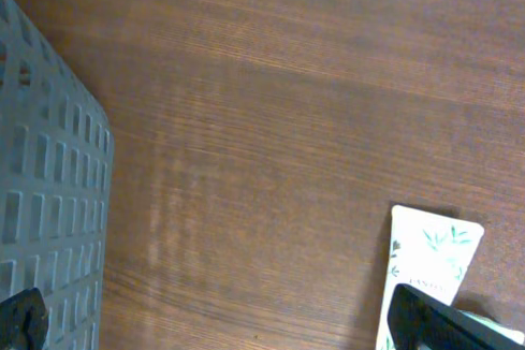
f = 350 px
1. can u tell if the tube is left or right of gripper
The tube? right.
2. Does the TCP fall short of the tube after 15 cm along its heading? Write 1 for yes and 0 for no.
1
